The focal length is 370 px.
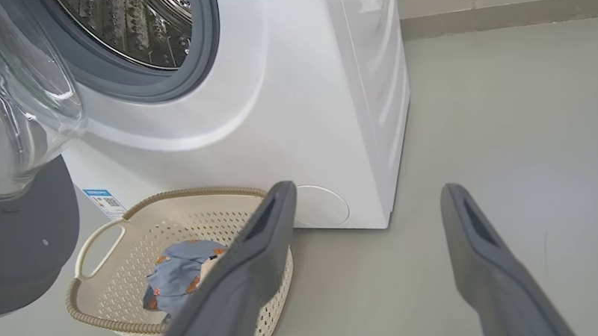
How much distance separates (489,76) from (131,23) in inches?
29.43

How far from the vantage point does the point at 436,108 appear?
0.792 meters

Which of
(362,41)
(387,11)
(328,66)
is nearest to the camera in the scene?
(328,66)

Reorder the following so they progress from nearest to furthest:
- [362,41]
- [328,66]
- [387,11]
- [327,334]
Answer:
[328,66] → [362,41] → [327,334] → [387,11]

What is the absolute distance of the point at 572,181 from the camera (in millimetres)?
541

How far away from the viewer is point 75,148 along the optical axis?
659 millimetres

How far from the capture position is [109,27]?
61.4cm

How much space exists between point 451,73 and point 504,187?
40.4cm

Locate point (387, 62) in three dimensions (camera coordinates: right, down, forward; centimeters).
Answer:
(14.6, -17.6, 59.2)

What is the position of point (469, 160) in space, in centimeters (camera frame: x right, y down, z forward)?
(31.2, -1.1, 64.8)

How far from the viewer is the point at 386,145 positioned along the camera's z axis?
1.894ft

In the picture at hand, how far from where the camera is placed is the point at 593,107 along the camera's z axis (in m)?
0.634

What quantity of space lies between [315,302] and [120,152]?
14.91 inches

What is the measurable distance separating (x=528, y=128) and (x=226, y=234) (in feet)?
1.943

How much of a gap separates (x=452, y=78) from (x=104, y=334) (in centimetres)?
85.8

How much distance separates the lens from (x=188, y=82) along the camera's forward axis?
499mm

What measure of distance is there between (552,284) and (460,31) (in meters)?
0.789

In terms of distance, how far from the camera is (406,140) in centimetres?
74.8

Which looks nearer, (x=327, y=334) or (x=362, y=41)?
(x=362, y=41)

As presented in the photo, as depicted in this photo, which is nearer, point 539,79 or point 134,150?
point 134,150

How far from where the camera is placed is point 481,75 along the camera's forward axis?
2.725 ft

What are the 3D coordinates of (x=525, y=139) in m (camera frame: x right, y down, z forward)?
(0.421, -0.051, 0.639)

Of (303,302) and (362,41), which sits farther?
(303,302)
